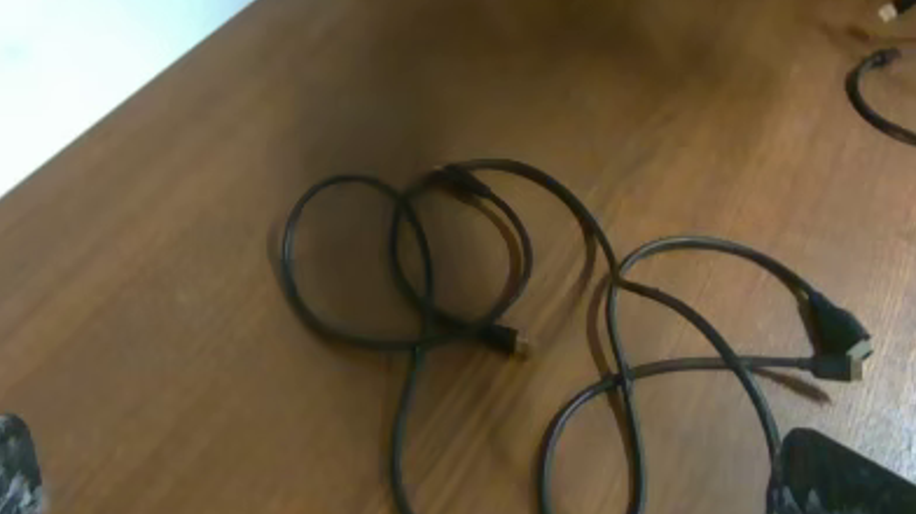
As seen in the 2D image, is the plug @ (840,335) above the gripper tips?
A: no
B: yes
B

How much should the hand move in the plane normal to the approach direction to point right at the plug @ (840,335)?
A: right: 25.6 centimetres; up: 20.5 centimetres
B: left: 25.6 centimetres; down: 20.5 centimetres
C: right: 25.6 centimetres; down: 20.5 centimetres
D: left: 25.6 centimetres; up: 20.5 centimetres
C

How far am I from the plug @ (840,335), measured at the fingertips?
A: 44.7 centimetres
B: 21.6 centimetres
A

